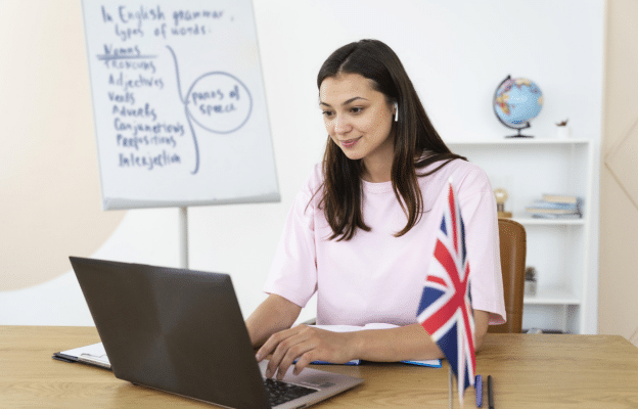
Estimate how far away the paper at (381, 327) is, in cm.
116.2
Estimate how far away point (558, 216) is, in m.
2.877
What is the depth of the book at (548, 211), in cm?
287.3
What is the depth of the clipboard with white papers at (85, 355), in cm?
108.2
